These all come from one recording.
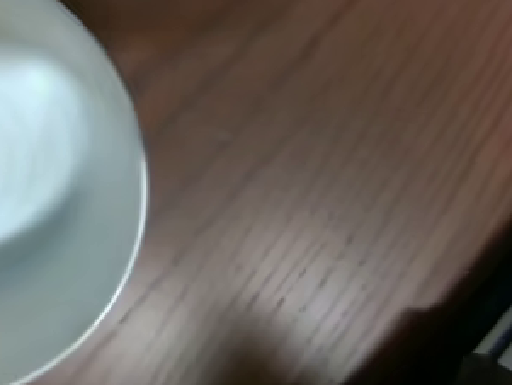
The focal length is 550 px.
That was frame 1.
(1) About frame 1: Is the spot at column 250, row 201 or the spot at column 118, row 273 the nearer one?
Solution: the spot at column 118, row 273
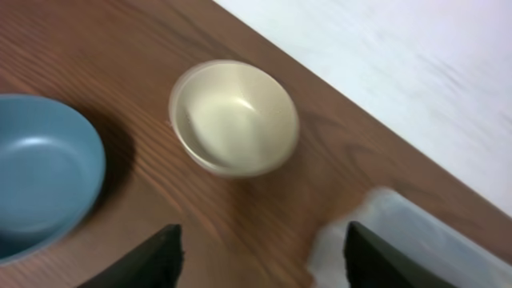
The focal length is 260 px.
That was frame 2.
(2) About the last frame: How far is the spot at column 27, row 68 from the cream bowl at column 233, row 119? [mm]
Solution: 290 mm
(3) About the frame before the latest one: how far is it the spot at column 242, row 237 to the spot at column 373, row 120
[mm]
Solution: 65 mm
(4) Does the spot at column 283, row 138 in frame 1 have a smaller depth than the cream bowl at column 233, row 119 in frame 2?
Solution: yes
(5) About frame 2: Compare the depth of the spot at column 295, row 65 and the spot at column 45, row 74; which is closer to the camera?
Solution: the spot at column 45, row 74
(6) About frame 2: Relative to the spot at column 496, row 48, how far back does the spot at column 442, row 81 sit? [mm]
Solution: 59 mm
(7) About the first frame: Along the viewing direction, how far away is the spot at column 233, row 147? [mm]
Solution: 194 mm
